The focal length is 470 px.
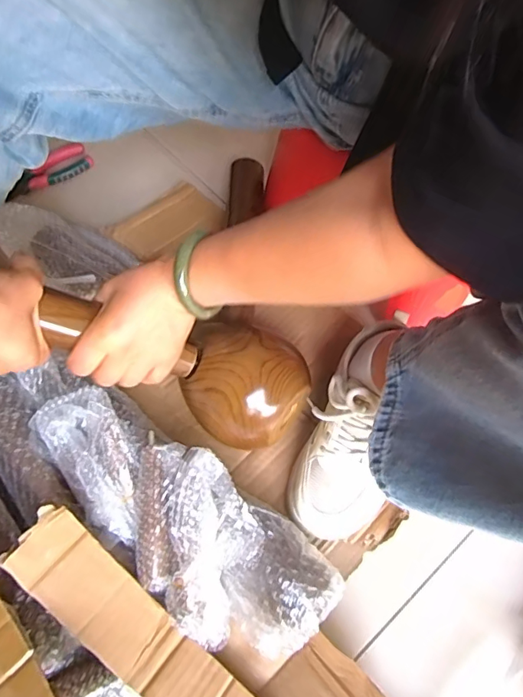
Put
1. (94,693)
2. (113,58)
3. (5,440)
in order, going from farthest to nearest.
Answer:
(5,440) → (94,693) → (113,58)

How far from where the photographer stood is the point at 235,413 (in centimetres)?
44.1

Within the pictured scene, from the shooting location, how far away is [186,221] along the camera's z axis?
0.635 m

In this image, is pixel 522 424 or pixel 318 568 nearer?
pixel 522 424

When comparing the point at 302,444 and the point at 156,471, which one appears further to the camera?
the point at 302,444

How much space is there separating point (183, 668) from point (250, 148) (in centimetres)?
66.1

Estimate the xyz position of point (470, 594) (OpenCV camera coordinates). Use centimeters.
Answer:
(21.8, 25.6, 48.8)

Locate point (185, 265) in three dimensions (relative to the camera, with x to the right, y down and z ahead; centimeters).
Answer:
(-5.8, -6.4, 36.0)

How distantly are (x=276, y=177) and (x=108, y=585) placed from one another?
18.91 inches

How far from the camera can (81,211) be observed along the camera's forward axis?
71.1cm

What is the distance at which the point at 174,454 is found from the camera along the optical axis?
0.448 metres

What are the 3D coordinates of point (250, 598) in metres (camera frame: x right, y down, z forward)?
(-0.010, 0.233, 0.436)

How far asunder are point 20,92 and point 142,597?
1.456 feet

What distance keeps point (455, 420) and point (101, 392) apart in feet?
1.018

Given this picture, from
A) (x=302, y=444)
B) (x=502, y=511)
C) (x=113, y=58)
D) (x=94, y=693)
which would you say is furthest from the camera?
(x=302, y=444)

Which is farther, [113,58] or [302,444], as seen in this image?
[302,444]

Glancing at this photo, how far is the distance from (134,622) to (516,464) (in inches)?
13.54

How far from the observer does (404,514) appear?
50.2 centimetres

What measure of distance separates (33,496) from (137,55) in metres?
0.401

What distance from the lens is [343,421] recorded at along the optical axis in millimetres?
457

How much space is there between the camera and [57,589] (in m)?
0.387

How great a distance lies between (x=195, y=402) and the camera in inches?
18.76

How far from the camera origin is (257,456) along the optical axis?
0.536 meters
